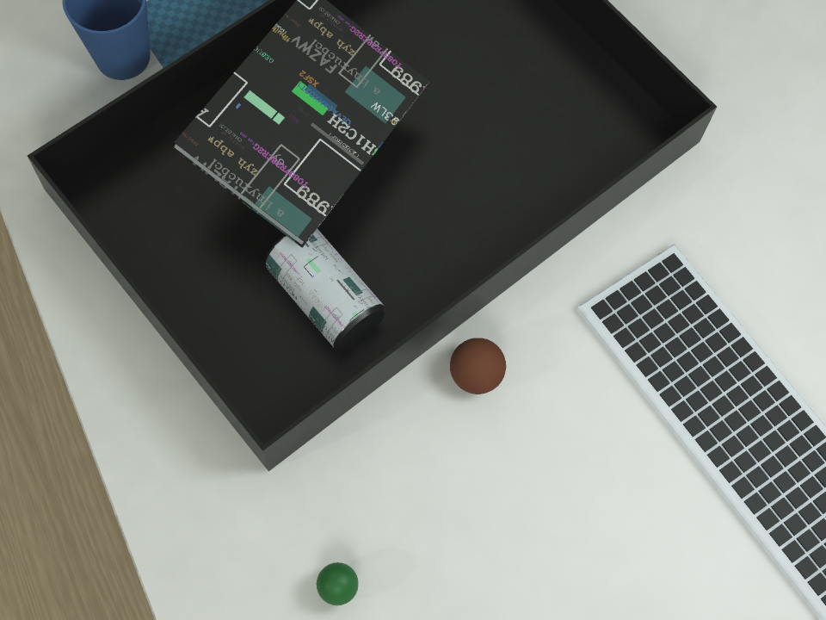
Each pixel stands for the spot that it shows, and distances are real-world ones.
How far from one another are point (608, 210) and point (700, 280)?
0.410 feet

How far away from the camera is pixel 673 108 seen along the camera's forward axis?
1.397 meters

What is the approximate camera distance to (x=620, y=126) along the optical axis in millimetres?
1403

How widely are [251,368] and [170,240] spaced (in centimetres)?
16.9

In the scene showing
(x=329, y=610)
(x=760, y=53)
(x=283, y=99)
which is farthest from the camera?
(x=760, y=53)

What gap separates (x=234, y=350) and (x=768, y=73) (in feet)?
2.245

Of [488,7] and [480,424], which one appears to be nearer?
[480,424]

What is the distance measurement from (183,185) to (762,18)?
0.696 metres

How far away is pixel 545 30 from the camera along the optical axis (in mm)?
1447

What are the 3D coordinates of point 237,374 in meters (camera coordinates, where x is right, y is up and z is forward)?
(-0.178, -0.065, 1.279)

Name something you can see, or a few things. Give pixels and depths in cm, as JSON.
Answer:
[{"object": "cup", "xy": [114, 46], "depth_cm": 133.1}, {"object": "ball", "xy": [477, 366], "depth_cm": 123.6}]

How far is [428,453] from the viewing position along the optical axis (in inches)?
49.52

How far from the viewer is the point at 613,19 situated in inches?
54.49

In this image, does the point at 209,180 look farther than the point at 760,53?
No

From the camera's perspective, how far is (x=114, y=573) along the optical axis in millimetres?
1895

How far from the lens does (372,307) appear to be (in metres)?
1.245

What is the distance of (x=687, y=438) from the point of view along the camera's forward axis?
125.8 cm

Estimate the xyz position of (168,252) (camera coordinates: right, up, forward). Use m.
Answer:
(-0.259, 0.060, 1.327)
